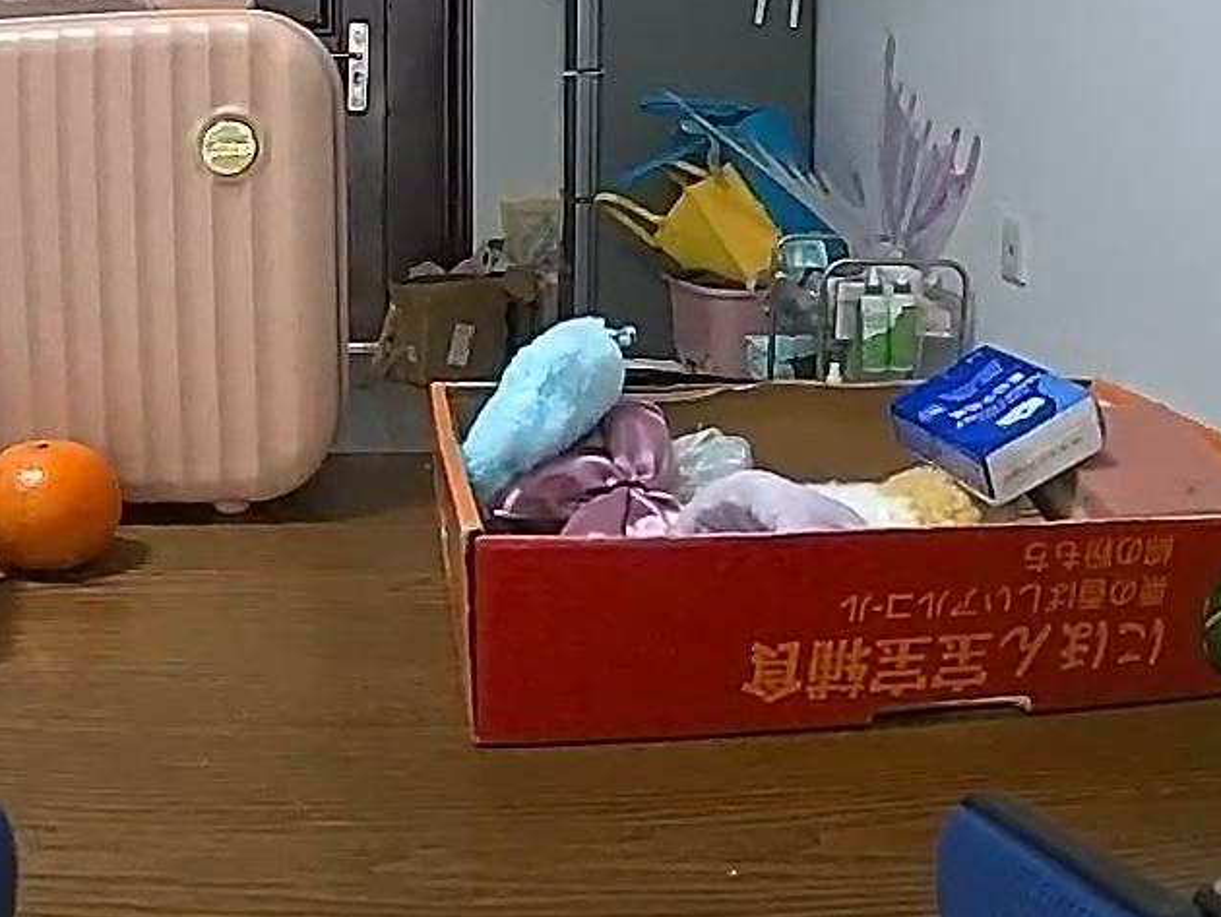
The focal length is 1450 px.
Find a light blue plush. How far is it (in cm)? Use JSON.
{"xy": [547, 398], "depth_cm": 55.3}
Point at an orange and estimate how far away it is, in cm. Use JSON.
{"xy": [49, 508], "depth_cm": 59.7}
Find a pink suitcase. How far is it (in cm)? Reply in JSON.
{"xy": [30, 243], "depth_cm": 64.3}
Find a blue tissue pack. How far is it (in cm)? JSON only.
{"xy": [999, 421], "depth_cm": 51.4}
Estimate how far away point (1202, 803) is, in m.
0.405
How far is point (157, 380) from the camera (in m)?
0.664
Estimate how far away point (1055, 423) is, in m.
0.502
